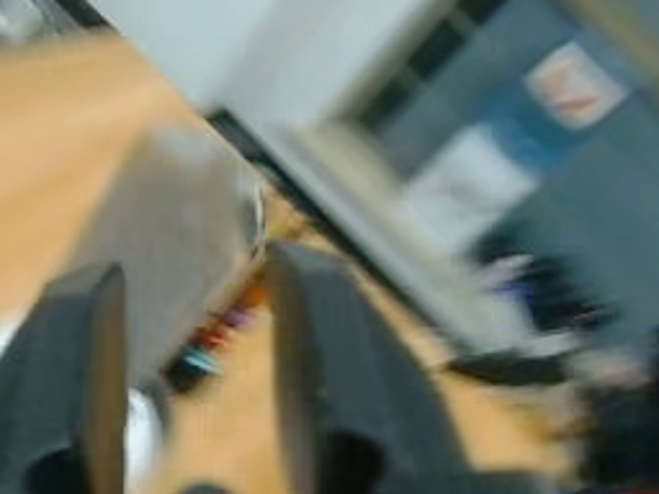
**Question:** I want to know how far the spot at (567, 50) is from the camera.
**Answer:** ~219.2 centimeters

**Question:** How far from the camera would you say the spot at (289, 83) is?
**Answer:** ~243.1 centimeters

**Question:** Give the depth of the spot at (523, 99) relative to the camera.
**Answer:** ~221.9 centimeters

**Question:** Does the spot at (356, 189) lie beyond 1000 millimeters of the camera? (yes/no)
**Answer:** Yes

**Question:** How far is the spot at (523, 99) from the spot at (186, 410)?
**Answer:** ~176.1 centimeters

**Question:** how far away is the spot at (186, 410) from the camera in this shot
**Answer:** ~65.9 centimeters

